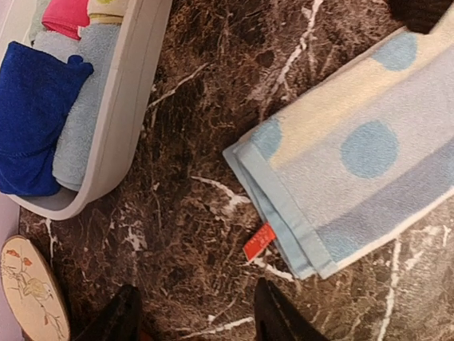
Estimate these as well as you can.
which is closer to the gripper's fingertips, the red tag seen at (265, 235) or the white tub seen at (146, 17)? give the object's name. red tag
Which lateral side of the fingertips, as seen in the photo, is the towel seen at (37, 87) on? left
If someone slid the towel seen at (37, 87) over to the red tag seen at (265, 235), would it travel up or down in the frame? down
